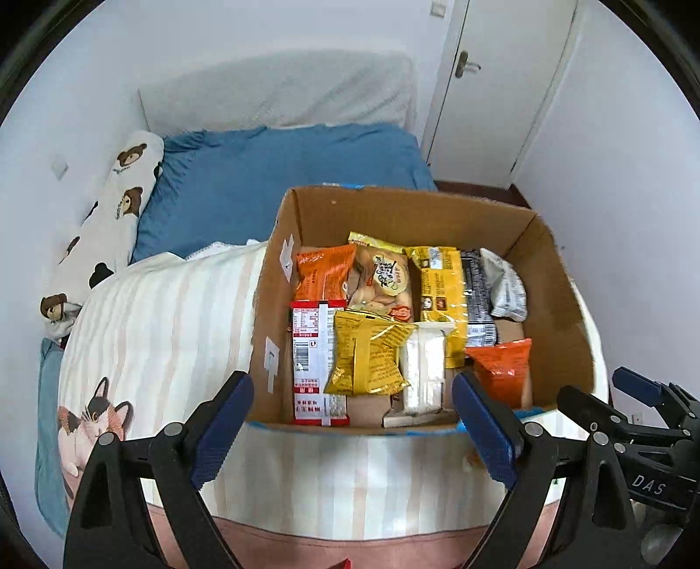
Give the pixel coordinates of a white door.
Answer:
(495, 79)

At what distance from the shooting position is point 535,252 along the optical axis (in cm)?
29.8

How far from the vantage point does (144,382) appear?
0.842 ft

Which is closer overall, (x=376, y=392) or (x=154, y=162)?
(x=376, y=392)

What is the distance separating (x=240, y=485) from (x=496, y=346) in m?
0.32

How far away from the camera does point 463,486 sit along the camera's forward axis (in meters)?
0.24

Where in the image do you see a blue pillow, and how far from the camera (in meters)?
(280, 175), 0.948 meters

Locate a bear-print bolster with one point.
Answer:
(118, 206)

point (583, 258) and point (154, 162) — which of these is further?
point (583, 258)

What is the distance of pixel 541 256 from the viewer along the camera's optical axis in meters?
0.29

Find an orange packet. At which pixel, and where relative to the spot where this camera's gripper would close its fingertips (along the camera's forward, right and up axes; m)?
[503,368], offset (0.121, 0.161, -0.034)

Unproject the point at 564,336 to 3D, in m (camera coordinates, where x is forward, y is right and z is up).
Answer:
(0.242, 0.244, -0.037)

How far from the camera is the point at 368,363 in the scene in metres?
0.25

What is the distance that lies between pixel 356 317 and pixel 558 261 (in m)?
0.26

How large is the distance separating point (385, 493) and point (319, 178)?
3.321ft

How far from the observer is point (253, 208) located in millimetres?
851

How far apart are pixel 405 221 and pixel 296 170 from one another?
2.749ft

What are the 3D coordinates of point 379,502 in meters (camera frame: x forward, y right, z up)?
(0.232, 0.027, -0.213)

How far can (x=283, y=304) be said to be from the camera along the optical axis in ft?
0.92

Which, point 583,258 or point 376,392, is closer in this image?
point 376,392

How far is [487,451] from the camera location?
76 millimetres

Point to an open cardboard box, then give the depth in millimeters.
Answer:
(394, 210), 301 millimeters
